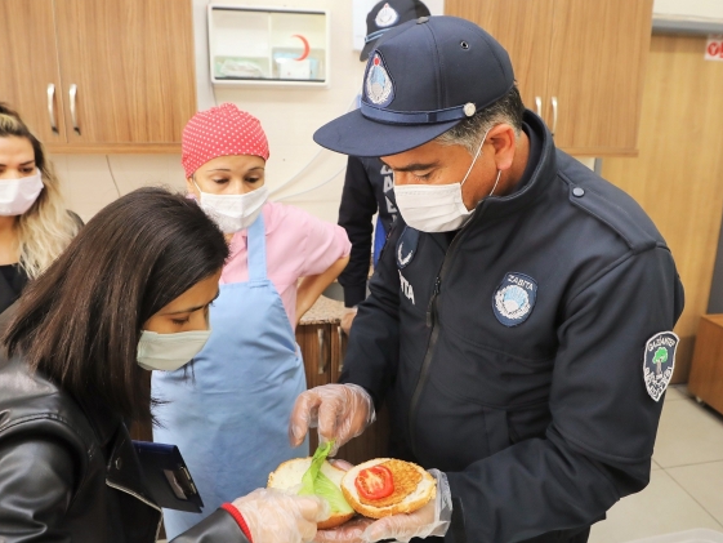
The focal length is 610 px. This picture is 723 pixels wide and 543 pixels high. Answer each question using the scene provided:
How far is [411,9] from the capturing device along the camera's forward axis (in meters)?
2.09

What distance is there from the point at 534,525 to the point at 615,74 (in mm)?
2201

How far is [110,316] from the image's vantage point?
82cm

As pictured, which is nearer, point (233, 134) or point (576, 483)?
point (576, 483)

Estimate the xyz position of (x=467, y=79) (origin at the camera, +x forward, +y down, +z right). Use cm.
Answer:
(95, -30, 16)

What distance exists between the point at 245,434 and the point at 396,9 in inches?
57.9

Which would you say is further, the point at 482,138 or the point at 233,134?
the point at 233,134

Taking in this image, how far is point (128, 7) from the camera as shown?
85.2 inches

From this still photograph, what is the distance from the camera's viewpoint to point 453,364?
1140 mm

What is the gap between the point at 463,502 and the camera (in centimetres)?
100

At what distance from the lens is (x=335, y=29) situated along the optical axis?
272 cm

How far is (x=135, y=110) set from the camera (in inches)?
89.3

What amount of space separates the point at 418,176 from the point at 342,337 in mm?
1286

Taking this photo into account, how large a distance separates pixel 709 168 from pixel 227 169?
10.0 feet

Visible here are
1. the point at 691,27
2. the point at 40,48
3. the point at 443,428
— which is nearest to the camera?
the point at 443,428

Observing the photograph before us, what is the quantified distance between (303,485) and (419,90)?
2.24 feet

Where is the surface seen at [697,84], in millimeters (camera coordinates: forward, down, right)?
(3353, -1030, 1855)

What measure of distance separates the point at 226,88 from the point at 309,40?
42 centimetres

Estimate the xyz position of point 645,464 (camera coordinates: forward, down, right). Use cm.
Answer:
(98, 31, 46)

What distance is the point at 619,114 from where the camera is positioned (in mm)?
2672

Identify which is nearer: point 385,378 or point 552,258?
point 552,258

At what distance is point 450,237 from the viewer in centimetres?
118

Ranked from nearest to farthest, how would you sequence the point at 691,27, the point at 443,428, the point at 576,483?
the point at 576,483 < the point at 443,428 < the point at 691,27
